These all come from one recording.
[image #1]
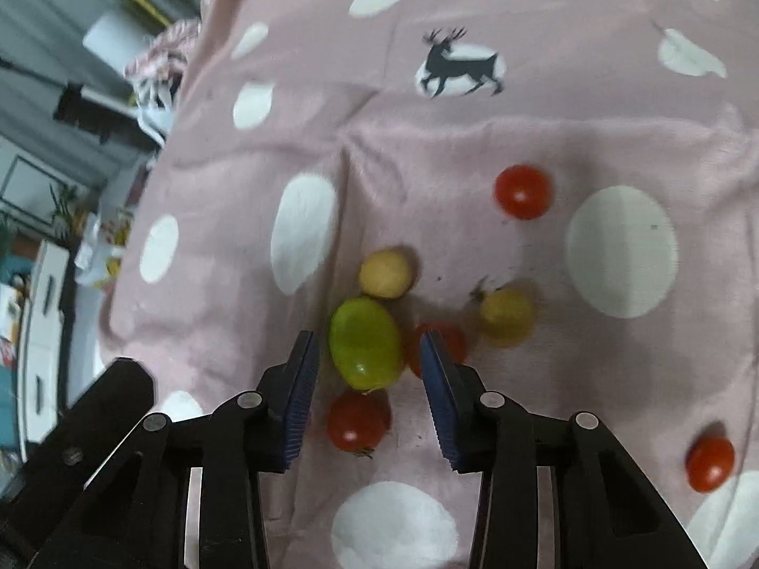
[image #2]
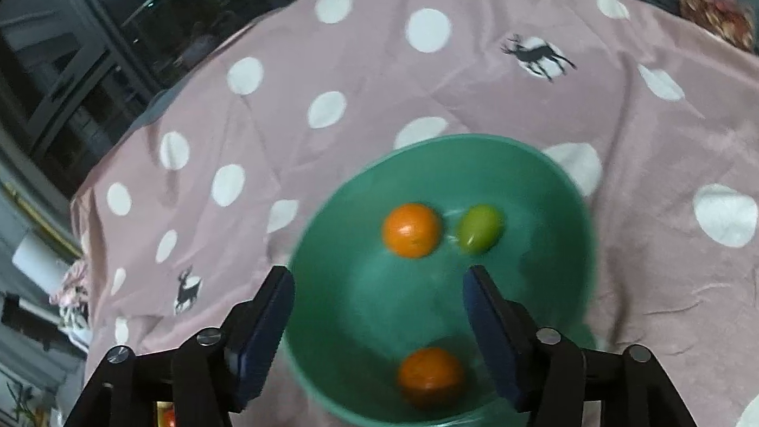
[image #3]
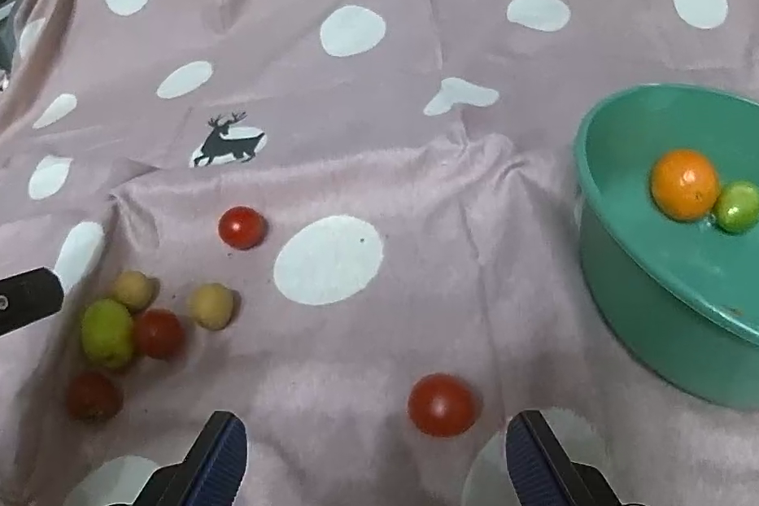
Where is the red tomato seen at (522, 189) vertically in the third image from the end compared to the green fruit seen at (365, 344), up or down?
up

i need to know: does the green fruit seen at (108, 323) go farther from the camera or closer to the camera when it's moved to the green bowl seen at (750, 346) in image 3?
closer

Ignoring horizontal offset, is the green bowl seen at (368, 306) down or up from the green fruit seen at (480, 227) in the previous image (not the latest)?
down

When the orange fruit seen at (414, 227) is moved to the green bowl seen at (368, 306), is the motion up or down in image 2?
down

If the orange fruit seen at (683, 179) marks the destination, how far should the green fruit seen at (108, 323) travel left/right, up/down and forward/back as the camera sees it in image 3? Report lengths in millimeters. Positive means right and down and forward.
+339, -86, +9

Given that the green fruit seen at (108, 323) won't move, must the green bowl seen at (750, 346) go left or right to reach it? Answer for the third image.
left

